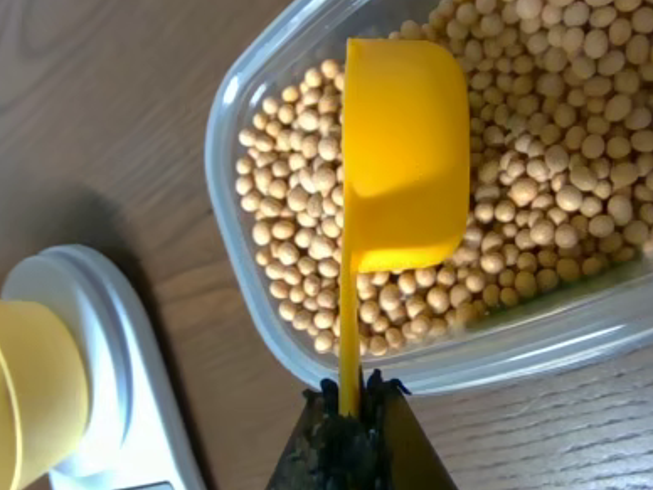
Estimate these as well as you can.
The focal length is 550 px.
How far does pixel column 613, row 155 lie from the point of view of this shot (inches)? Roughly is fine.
Approx. 6 in.
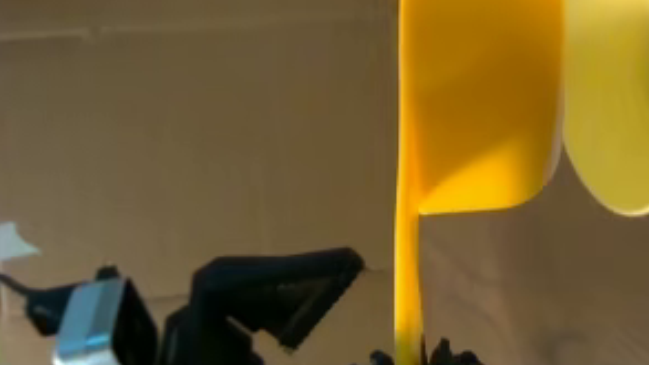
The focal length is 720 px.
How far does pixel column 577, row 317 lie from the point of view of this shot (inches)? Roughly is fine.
Approx. 21 in.
